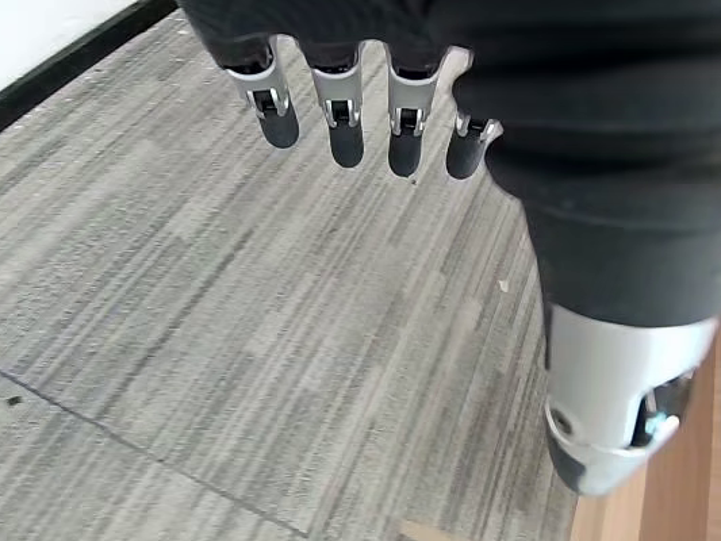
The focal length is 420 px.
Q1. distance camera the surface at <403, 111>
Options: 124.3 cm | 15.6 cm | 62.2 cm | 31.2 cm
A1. 15.6 cm

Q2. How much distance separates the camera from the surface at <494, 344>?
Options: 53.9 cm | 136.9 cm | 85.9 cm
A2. 85.9 cm

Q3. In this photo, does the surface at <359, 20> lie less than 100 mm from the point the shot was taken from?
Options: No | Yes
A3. Yes

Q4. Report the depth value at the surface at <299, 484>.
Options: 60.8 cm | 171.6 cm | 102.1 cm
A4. 60.8 cm

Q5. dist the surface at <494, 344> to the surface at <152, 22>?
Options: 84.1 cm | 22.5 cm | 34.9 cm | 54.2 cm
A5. 84.1 cm

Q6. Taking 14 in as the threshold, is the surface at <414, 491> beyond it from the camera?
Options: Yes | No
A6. Yes

